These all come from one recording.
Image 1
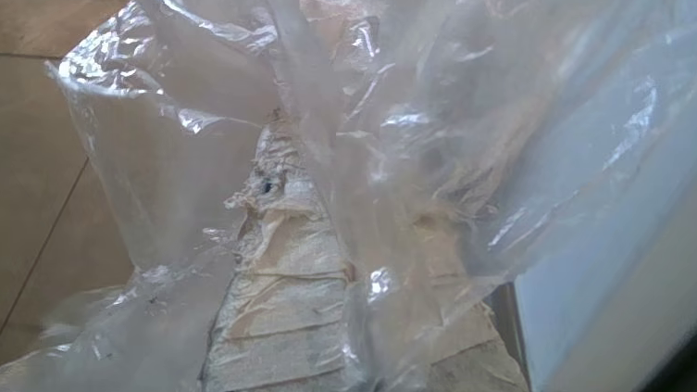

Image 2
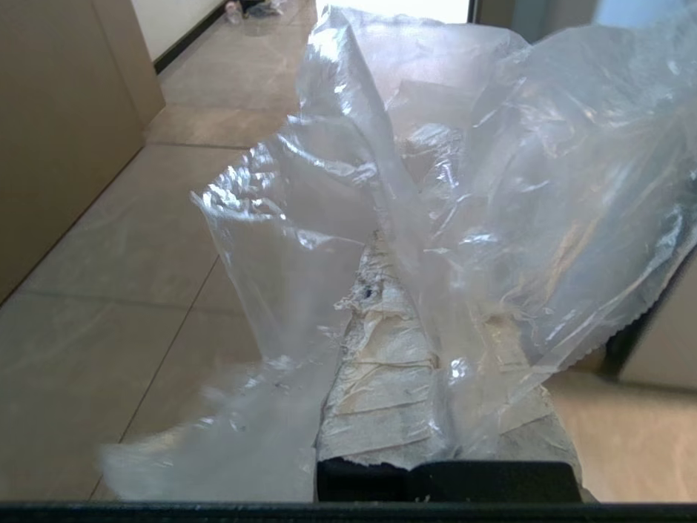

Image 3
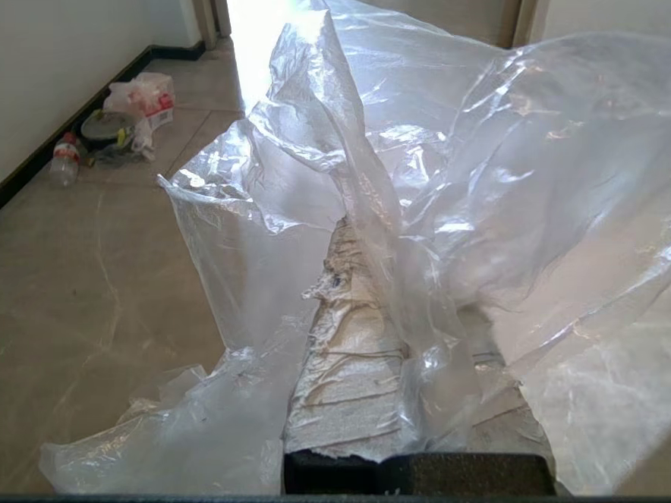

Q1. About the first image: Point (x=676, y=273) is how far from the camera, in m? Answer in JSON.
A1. {"value_m": 0.554}

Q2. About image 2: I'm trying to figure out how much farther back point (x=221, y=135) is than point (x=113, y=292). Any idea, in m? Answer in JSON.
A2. {"value_m": 0.453}

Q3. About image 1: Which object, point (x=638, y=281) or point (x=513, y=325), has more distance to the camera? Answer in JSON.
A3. {"value": "point (x=513, y=325)"}

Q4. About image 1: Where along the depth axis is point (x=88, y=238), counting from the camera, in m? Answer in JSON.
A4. {"value_m": 0.900}

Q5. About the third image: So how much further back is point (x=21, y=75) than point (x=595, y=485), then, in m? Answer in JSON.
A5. {"value_m": 0.550}

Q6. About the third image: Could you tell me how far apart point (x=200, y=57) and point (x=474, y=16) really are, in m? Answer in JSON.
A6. {"value_m": 1.165}

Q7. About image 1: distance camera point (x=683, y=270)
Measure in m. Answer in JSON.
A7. {"value_m": 0.549}

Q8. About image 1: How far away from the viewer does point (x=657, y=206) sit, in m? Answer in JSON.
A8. {"value_m": 0.511}

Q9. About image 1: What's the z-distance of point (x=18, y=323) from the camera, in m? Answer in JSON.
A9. {"value_m": 0.798}

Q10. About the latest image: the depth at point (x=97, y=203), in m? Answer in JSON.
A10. {"value_m": 1.224}

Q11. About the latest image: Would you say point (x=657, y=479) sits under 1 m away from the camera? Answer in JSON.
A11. {"value": true}

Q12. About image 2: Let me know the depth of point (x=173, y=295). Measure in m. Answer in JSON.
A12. {"value_m": 1.028}

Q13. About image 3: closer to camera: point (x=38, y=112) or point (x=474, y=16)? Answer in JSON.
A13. {"value": "point (x=38, y=112)"}

